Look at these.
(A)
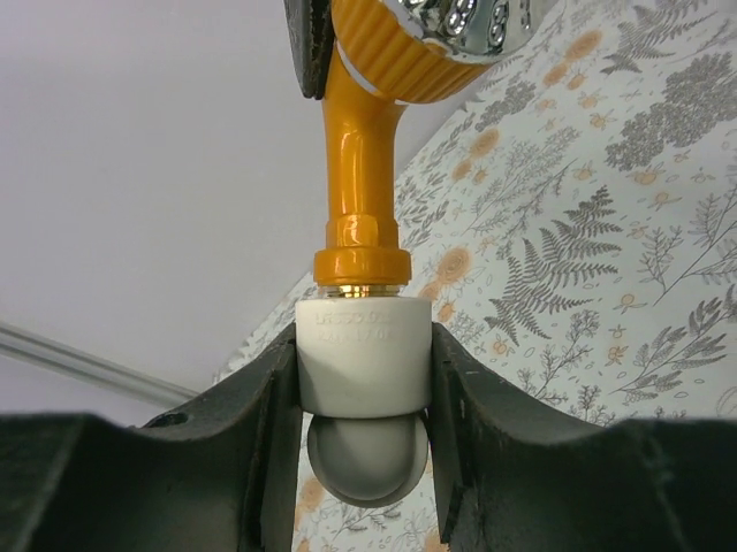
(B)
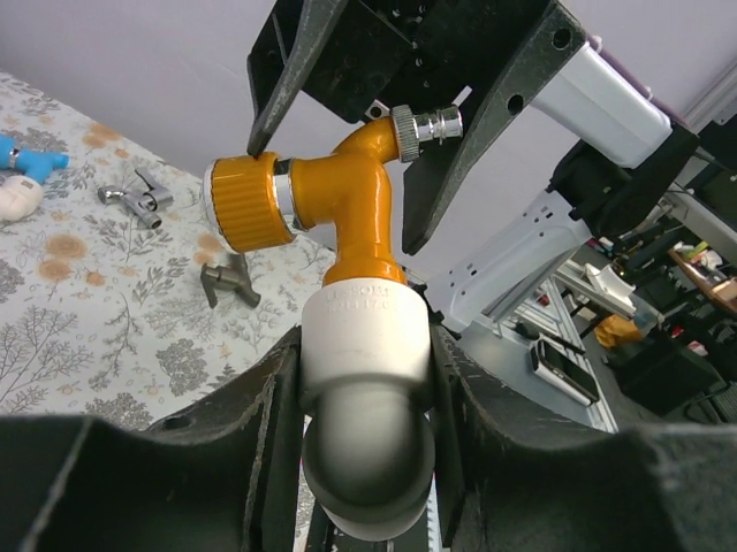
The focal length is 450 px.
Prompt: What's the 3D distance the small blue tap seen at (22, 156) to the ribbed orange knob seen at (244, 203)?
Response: 54.6 centimetres

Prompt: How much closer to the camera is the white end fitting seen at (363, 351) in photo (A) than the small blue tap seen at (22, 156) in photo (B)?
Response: 42.6 centimetres

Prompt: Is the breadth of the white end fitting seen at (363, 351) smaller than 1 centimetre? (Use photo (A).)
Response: no

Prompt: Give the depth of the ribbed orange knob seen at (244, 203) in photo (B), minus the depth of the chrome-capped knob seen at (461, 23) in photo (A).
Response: 7.9 centimetres

